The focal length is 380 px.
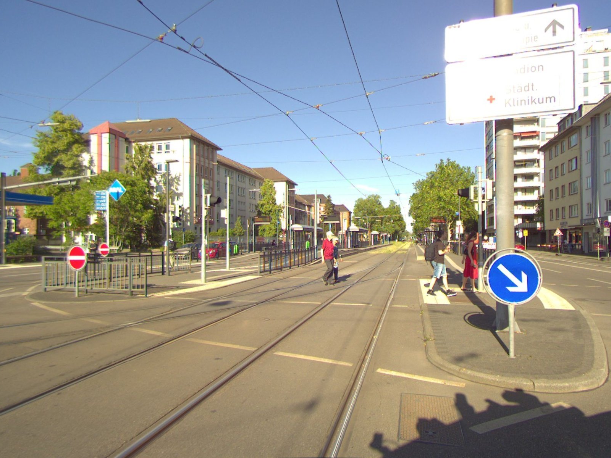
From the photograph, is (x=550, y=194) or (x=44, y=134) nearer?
(x=550, y=194)

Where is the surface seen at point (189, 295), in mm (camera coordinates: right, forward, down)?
(-3010, 9914, 1660)

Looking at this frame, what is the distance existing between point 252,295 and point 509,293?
667 cm

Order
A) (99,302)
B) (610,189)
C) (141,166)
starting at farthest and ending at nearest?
1. (141,166)
2. (610,189)
3. (99,302)

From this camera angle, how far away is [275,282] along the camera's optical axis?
12493 mm

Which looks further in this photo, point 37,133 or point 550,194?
point 37,133

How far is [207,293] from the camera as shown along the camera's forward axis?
33.6 feet

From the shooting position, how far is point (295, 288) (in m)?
10.8

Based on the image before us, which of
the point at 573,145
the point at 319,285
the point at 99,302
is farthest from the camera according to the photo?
the point at 573,145

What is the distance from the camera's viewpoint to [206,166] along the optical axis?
2580 inches

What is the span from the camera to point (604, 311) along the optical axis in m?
7.04

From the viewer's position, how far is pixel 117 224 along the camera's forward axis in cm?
4749

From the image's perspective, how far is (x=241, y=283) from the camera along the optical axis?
40.0ft

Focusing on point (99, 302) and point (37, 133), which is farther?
point (37, 133)

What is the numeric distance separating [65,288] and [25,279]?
495 centimetres

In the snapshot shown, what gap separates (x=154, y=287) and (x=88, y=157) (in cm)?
6429

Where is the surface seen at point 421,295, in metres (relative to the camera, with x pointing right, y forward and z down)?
(2.80, 8.95, 1.55)

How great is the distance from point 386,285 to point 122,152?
60.8m

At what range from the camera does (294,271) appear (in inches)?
644

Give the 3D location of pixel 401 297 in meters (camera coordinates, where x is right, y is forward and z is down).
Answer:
(2.31, 8.97, 1.60)

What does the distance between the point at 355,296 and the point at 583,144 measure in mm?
44195

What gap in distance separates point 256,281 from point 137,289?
367 centimetres

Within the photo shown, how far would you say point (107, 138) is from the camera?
58684 mm
